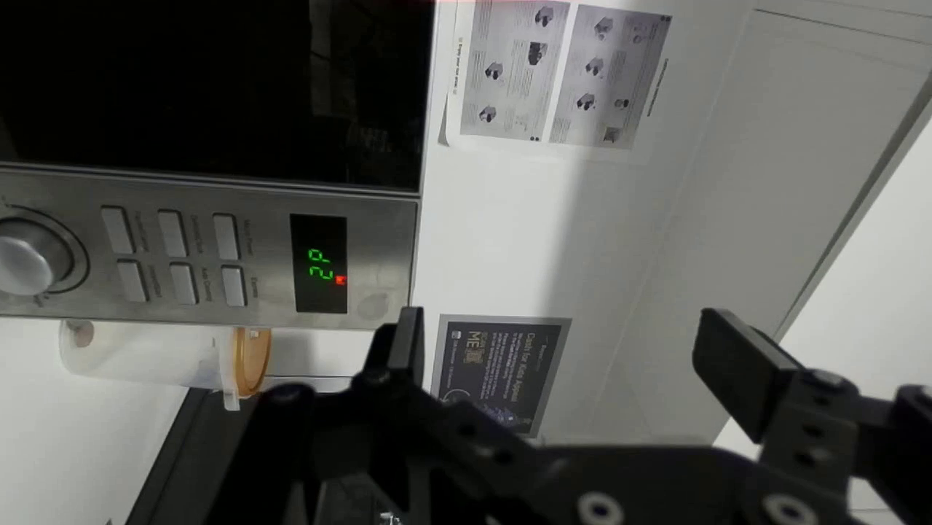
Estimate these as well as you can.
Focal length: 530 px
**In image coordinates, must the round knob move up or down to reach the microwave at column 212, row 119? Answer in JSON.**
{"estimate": "up"}

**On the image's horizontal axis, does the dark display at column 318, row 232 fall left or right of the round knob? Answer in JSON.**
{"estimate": "right"}

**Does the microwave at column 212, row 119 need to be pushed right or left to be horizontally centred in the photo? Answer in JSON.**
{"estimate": "right"}

